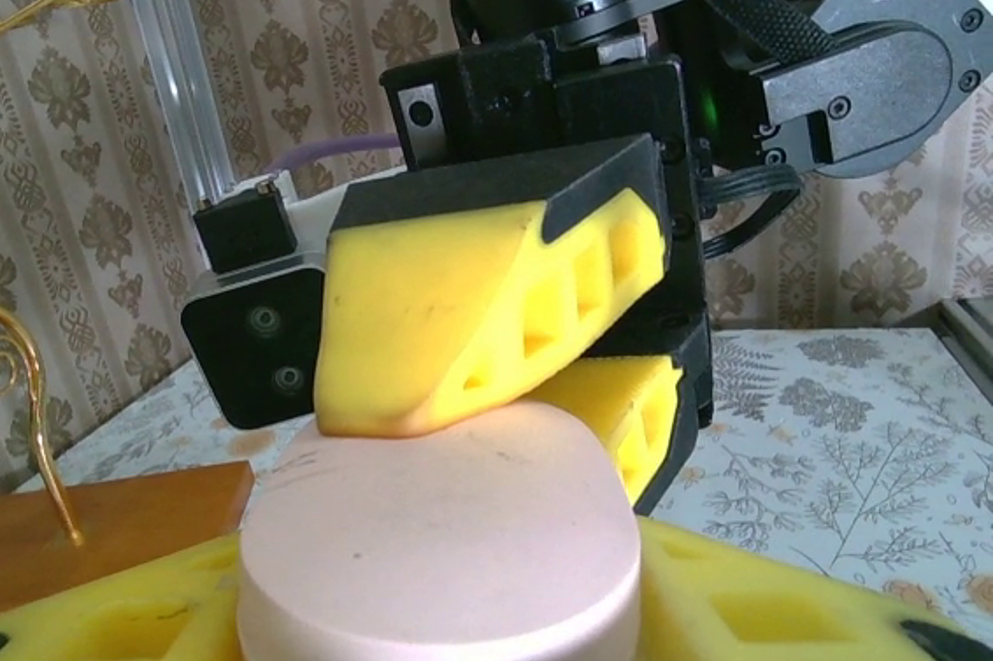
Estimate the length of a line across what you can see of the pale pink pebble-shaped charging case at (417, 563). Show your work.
Actual span ≈ 3.7 cm
Opposite edges: (242, 563), (639, 563)
Span in pixels = 639 − 242 = 397 px
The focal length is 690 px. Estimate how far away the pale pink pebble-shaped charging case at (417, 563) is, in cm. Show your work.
Depth = focal length × actual span / span in pixels = 690 × 3.7 / 397 = 6.4 cm
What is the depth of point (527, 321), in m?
0.10
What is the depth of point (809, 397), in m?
0.50
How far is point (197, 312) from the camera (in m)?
0.17
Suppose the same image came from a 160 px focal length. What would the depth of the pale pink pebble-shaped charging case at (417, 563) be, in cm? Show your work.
Depth = focal length × actual span / span in pixels = 160 × 3.7 / 397 = 1.5 cm
